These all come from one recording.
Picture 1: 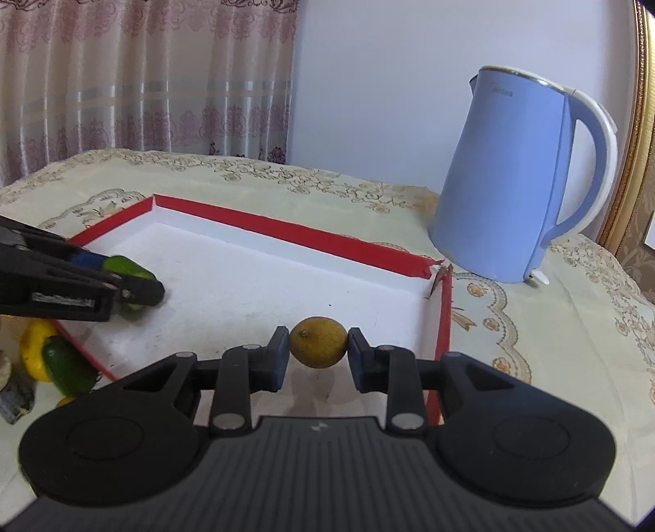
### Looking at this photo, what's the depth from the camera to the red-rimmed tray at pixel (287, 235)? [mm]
273 mm

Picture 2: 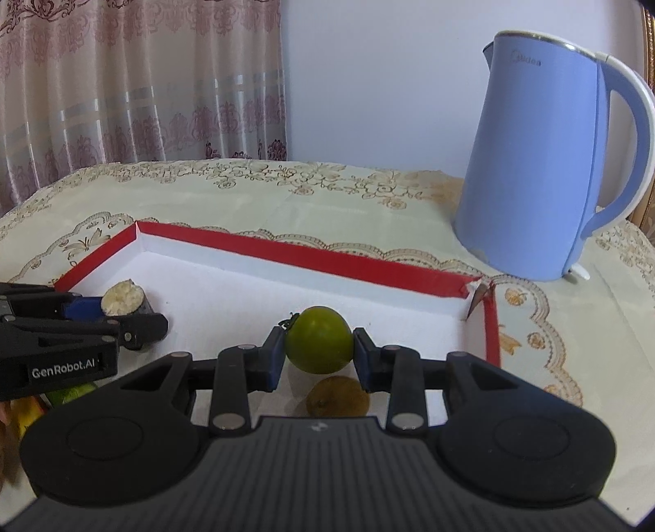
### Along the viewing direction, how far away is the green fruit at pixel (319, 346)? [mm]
126 mm

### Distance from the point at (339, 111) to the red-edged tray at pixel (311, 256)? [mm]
970 mm

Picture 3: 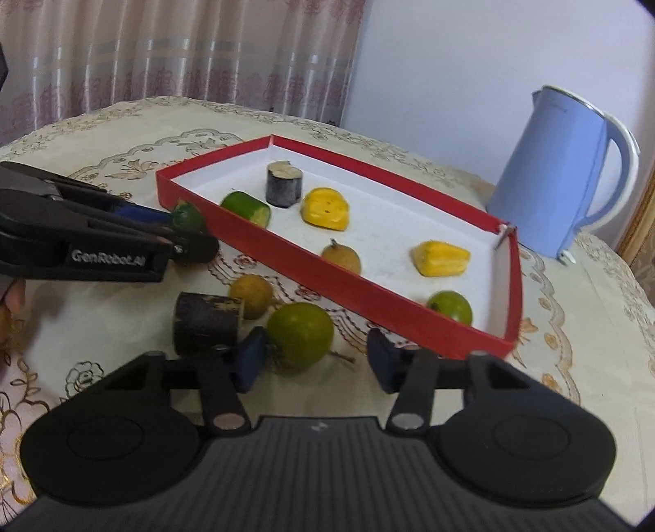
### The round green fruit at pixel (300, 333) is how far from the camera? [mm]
135 mm

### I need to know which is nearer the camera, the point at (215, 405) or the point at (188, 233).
The point at (215, 405)

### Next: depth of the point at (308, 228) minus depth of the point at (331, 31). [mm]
-760 mm

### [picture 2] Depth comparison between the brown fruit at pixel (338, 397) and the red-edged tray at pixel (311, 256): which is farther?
The red-edged tray

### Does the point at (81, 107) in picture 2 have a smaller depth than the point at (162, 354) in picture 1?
No

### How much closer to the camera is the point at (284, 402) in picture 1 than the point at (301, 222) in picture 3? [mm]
112 mm

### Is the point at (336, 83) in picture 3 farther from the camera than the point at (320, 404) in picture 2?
Yes

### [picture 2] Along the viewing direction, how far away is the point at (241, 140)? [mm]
1126 mm

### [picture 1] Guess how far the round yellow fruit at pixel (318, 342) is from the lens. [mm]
128 mm

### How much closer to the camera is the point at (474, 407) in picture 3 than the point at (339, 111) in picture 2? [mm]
964 mm

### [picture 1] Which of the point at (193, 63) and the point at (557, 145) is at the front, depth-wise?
The point at (557, 145)

